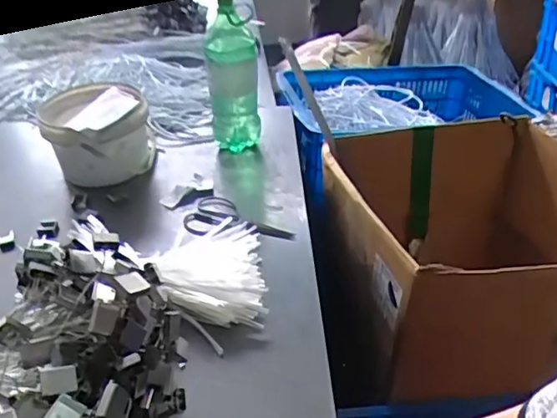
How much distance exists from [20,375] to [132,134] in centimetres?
50.6

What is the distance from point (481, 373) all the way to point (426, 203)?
1.306ft

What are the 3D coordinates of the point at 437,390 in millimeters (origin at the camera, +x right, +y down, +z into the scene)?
(279, 320, 982)

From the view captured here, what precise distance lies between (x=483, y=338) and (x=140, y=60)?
2.748 ft

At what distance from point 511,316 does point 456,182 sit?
1.199 ft

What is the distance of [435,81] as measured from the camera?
125.2cm

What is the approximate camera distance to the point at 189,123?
110.6 cm

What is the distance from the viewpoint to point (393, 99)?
1.26 m

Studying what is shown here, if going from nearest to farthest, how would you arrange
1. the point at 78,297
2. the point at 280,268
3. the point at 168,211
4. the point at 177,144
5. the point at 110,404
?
the point at 110,404, the point at 78,297, the point at 280,268, the point at 168,211, the point at 177,144

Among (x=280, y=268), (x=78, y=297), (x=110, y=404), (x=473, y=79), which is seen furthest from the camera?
(x=473, y=79)

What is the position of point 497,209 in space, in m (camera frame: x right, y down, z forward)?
(0.470, 0.001, 1.197)

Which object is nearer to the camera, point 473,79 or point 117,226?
point 117,226

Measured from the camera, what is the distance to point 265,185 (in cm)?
100.4

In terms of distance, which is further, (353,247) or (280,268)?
(353,247)

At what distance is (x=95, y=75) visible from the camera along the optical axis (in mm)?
1126

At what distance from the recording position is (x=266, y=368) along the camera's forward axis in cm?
72.2

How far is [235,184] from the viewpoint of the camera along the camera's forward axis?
100.9 cm

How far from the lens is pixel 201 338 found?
2.436 ft

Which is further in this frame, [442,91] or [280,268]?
[442,91]

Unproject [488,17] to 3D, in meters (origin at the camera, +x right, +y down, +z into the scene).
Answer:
(0.524, -0.475, 1.388)

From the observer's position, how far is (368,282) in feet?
3.24

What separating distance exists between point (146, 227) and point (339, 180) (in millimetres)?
348

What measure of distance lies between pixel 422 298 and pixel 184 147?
1.707 ft
